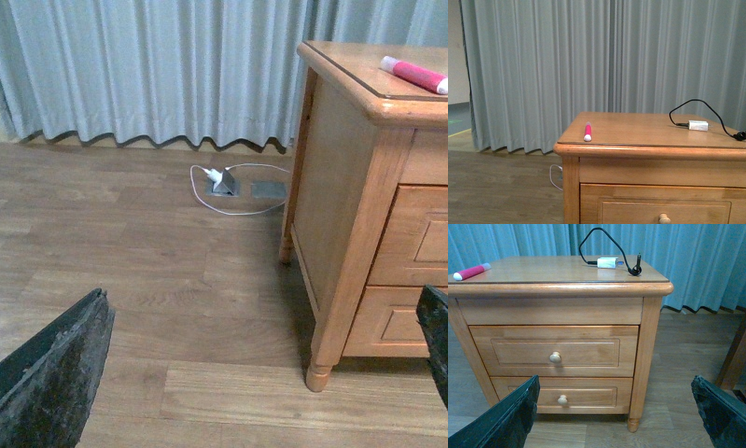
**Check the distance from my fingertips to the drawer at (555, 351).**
14.0 inches

